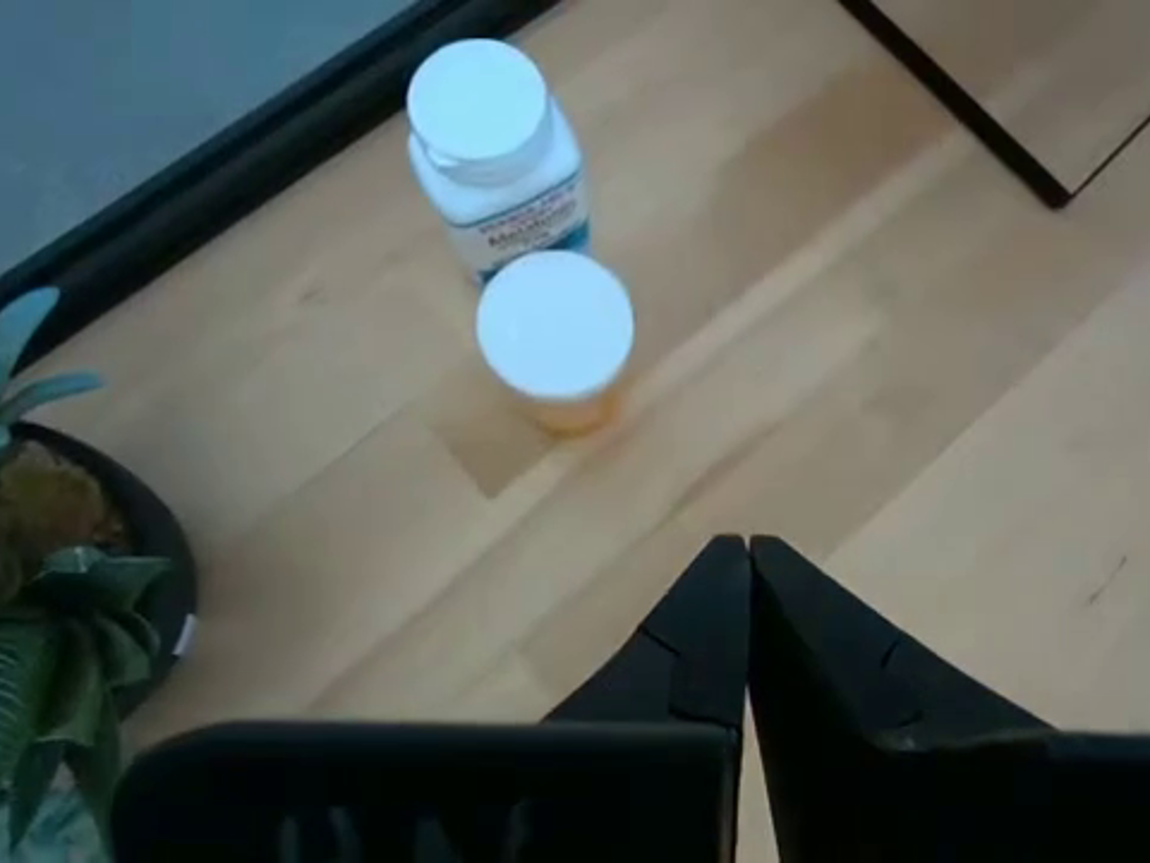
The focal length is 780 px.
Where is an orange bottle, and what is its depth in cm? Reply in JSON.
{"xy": [554, 336], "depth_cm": 22.1}
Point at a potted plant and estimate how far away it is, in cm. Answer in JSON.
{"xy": [1, 552], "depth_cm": 18.0}
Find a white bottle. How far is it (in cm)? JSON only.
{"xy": [489, 145], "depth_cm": 21.5}
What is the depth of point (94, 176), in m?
0.951
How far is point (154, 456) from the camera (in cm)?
27.4
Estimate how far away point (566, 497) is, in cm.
27.8
